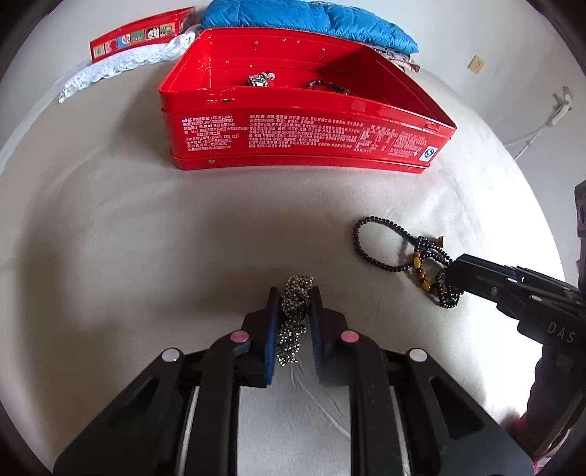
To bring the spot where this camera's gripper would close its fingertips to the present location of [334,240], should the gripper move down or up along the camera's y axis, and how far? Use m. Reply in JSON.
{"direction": "up", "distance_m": 0.035}

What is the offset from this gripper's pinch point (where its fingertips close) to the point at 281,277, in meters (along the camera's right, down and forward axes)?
(-0.007, -0.013, 0.000)

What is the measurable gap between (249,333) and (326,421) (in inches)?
3.04

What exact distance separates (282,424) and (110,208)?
0.183 metres

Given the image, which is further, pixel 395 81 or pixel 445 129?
pixel 395 81

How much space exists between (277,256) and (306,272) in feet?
0.066

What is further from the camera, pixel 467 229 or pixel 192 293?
pixel 467 229

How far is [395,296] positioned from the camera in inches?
5.45

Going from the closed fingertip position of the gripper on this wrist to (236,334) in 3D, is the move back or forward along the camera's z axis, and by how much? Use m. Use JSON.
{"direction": "back", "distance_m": 0.052}

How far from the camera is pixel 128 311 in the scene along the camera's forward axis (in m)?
0.102

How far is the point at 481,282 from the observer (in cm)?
10.4

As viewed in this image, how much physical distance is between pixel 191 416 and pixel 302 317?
0.088m

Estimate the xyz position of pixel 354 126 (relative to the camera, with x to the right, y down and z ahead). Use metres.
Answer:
(0.043, -0.082, 0.143)

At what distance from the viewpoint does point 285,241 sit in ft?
0.463

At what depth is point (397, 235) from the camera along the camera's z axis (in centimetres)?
16.1

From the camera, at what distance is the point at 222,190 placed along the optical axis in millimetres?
149

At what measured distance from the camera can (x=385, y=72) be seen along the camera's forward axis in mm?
228

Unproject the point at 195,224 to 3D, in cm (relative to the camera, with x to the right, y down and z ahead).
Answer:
(-6.4, -1.0, 13.5)

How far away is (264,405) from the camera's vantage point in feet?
0.317

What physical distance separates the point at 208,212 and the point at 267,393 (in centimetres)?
11.6

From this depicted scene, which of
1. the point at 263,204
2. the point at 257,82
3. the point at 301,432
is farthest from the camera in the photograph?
the point at 257,82

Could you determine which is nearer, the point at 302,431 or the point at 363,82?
the point at 302,431

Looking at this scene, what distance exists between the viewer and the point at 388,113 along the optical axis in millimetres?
133

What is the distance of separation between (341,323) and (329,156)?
5.12 inches

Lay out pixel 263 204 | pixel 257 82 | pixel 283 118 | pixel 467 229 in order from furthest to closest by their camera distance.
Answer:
pixel 257 82 → pixel 467 229 → pixel 263 204 → pixel 283 118

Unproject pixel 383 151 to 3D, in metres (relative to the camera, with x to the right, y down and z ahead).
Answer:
(0.076, -0.076, 0.171)

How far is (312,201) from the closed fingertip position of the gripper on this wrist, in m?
0.070
